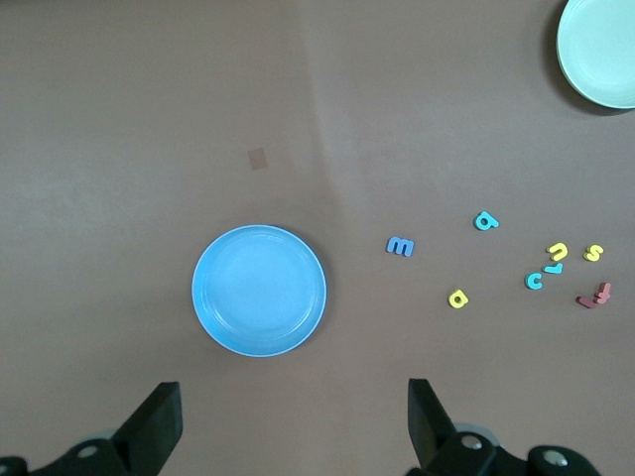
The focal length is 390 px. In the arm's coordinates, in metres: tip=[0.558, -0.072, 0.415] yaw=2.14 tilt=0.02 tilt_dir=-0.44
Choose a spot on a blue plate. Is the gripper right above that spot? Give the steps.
Blue plate: at (259, 291)
Where the gripper would land: (318, 256)
Error right in the picture ~ -0.090 m
Error up in the picture ~ -0.050 m
Picture right, in the arm's axes = (cos(yaw), sin(yaw)) = (cos(2.14), sin(2.14)) = (-0.539, 0.842)
Picture up, in the arm's axes = (-sin(yaw), cos(yaw)) = (-0.842, -0.539)
Move = error right * picture right + error up * picture up = -0.090 * (-0.539, 0.842) + (-0.050) * (-0.842, -0.539) = (0.091, -0.049) m
New position = tip + move = (0.558, -0.072) + (0.091, -0.049) = (0.649, -0.121) m
Distance to move = sqrt(0.091**2 + (-0.049)**2) = 0.103 m
Lined up (within 0.02 m)? 0.103 >= 0.02, so no
